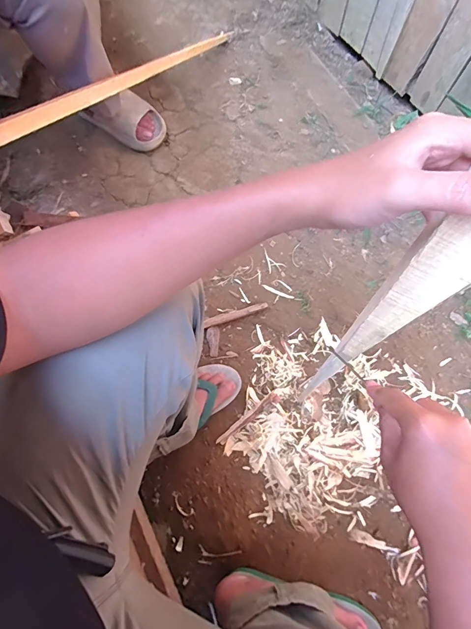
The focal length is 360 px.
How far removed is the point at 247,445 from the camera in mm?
704

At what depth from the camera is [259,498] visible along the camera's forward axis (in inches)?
26.40

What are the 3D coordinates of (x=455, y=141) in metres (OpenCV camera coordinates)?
(0.130, -0.102, 0.212)

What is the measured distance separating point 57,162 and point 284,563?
1.058 meters

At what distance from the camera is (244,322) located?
823 mm

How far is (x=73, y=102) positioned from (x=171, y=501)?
2.512 ft

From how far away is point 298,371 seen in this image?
75.0cm

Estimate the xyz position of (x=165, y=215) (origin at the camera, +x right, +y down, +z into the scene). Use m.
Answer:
(-0.052, -0.073, 0.265)

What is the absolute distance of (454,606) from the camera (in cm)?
23.4

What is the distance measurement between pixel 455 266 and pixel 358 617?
636 mm

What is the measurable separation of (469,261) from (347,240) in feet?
2.213

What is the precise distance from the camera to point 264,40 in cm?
102.9

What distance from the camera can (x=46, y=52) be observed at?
0.647m

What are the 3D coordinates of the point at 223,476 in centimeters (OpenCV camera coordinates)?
(-2.2, 31.3, 69.2)

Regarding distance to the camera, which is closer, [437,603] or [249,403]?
[437,603]

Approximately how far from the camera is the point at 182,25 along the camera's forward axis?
3.422ft

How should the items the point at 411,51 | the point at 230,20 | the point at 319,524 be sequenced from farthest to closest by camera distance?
the point at 230,20 > the point at 411,51 > the point at 319,524

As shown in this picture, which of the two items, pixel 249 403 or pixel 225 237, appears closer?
pixel 225 237

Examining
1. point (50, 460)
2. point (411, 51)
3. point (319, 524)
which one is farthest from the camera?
point (411, 51)

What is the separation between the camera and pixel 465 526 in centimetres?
24.9

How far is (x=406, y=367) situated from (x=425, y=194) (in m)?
0.627

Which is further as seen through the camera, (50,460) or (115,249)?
(50,460)

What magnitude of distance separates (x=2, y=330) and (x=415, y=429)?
31.7cm
